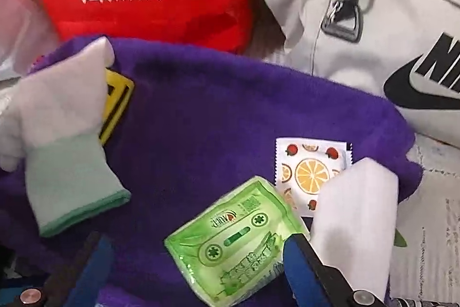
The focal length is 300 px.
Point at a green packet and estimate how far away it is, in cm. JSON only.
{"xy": [227, 253], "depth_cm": 16.0}
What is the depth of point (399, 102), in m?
0.200
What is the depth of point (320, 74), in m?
0.229
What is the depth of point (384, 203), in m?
0.140
